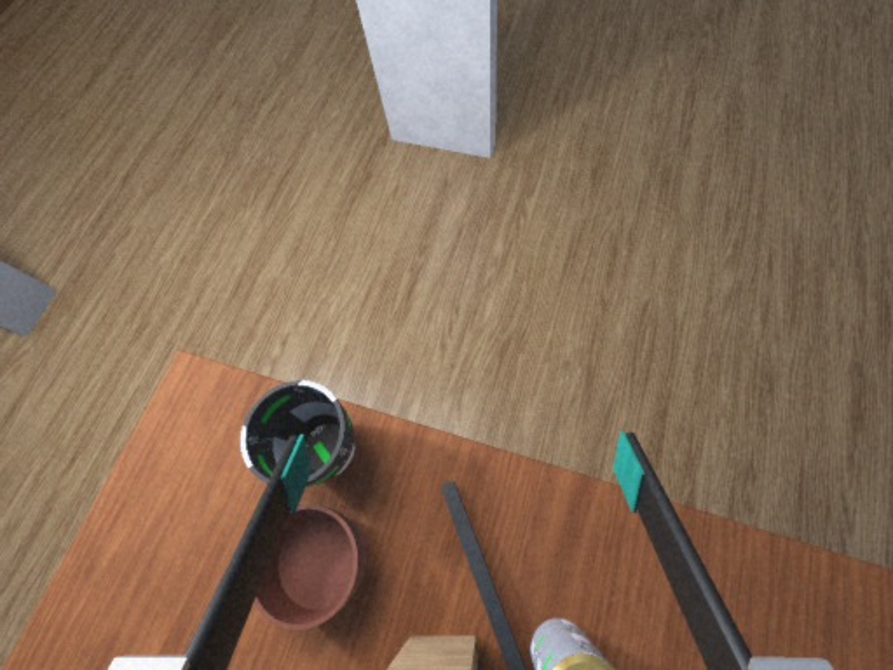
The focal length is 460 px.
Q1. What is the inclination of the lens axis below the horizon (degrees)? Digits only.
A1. 67

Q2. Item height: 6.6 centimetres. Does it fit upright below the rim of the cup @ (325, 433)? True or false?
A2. true

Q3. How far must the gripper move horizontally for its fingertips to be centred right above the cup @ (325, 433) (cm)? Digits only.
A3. 17.5

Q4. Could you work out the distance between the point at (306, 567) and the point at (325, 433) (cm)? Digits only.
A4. 13.3

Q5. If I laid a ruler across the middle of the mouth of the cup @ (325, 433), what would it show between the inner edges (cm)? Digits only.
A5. 8.7

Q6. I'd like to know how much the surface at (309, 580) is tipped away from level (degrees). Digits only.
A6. 0

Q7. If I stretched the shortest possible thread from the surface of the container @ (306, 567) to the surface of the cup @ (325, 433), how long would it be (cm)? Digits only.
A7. 1.6

